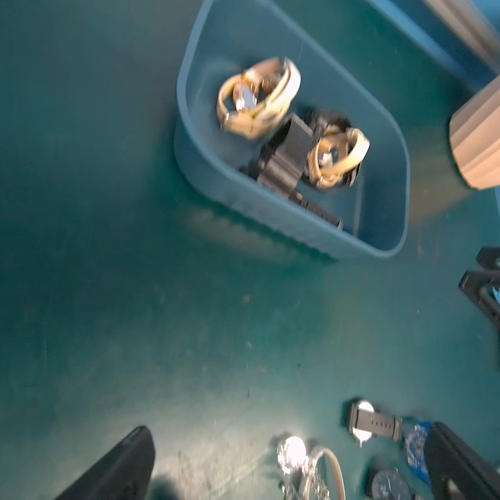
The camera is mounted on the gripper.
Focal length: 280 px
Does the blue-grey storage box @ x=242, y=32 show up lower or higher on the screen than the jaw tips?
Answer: higher
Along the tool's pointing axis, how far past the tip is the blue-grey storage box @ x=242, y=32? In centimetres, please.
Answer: 24.9cm
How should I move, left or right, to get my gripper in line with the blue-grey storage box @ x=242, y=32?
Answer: left
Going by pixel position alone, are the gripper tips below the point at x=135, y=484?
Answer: no
